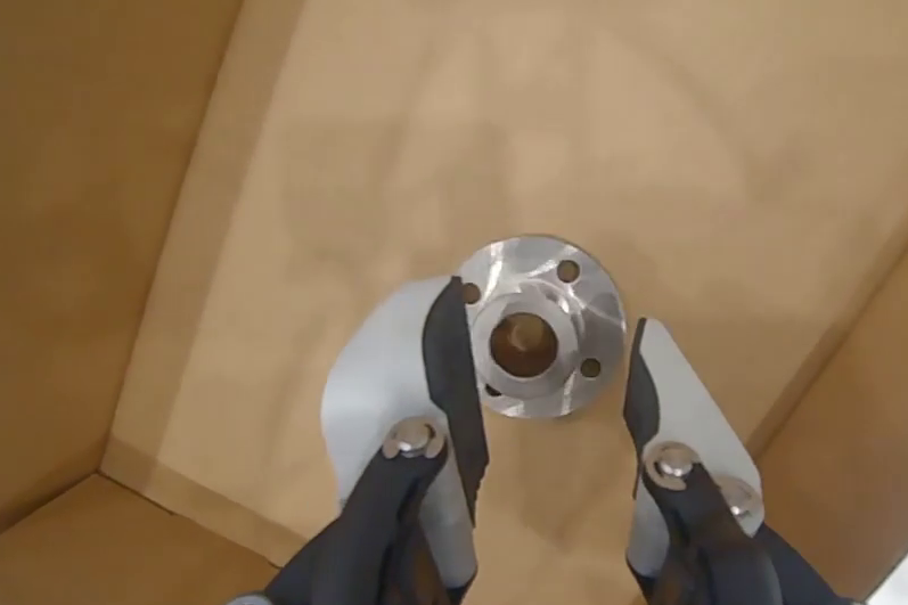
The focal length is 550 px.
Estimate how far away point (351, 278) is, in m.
0.17
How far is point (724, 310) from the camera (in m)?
0.16
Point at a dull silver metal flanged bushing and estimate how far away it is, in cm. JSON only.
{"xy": [545, 313], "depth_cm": 15.6}
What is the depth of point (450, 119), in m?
0.15
